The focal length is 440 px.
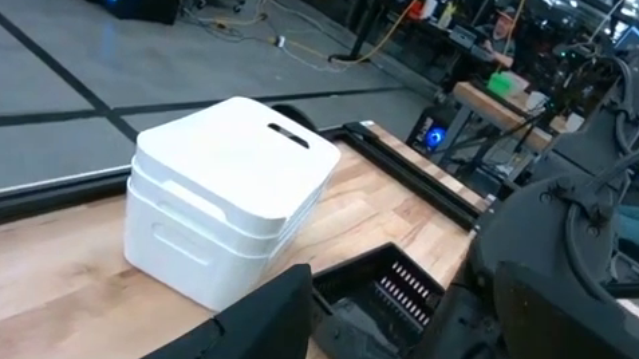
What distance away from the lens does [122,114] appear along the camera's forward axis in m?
2.33

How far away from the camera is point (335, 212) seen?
64.2 cm

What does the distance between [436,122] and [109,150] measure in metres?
1.79

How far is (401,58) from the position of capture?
463.0cm

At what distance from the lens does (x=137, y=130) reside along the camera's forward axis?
224.3 centimetres

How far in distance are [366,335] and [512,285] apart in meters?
0.17

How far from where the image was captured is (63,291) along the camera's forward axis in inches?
14.75

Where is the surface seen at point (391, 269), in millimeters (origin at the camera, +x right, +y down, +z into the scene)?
(87, 108, 508)

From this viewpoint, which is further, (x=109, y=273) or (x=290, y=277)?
(x=109, y=273)

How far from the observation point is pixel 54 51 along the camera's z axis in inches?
102.10

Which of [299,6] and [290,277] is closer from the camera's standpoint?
[290,277]

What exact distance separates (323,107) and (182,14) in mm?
1528

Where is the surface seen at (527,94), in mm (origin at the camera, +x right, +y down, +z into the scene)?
(1074, -441, 2171)

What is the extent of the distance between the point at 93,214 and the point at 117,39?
2.97 meters

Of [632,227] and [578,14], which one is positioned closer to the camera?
[632,227]

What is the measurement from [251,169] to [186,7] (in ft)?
12.52

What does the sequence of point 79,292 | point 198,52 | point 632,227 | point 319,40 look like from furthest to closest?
point 319,40 → point 198,52 → point 632,227 → point 79,292

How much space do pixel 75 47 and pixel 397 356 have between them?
302.3 centimetres

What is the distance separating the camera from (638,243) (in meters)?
1.95

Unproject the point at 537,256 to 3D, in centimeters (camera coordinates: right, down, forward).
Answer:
(11.1, 3.9, 20.9)

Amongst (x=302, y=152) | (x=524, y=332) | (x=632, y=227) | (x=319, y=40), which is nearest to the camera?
(x=524, y=332)

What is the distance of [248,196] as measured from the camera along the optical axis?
364 millimetres

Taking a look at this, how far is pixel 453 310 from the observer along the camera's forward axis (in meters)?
0.25
